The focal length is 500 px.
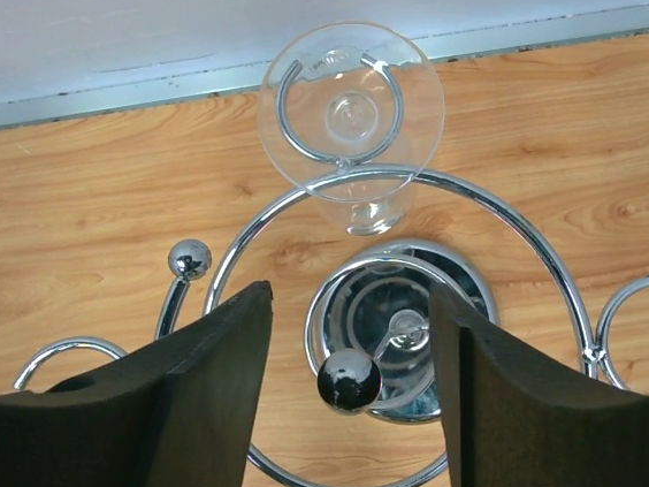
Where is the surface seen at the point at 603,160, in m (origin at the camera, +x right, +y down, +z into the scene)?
(0.234, -0.070, 0.392)

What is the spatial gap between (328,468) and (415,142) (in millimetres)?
307

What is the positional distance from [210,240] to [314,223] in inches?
3.61

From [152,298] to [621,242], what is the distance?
0.395 metres

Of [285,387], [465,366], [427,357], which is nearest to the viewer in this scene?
[465,366]

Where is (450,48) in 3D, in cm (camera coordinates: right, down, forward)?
(11.2, -17.3, 42.5)

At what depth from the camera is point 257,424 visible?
41.1 cm

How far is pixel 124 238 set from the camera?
0.447 meters

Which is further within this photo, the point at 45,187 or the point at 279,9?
the point at 45,187

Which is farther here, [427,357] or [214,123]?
[214,123]

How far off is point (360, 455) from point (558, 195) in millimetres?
266

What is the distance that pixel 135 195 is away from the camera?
451 mm

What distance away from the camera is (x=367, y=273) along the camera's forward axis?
39.2 cm

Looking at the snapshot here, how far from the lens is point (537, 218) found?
39.5cm

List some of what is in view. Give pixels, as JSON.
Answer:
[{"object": "wine glass", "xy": [351, 112]}]

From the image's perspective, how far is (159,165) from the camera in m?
0.451

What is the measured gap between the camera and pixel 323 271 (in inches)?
16.42

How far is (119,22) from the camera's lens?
387 millimetres
